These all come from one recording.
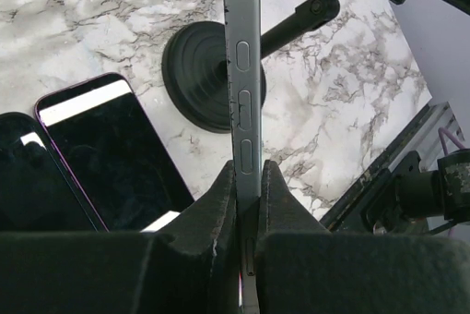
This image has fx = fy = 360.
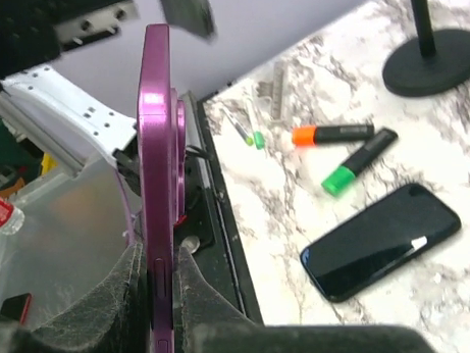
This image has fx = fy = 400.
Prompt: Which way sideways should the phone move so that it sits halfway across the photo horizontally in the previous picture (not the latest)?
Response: right

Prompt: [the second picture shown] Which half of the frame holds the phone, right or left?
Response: right

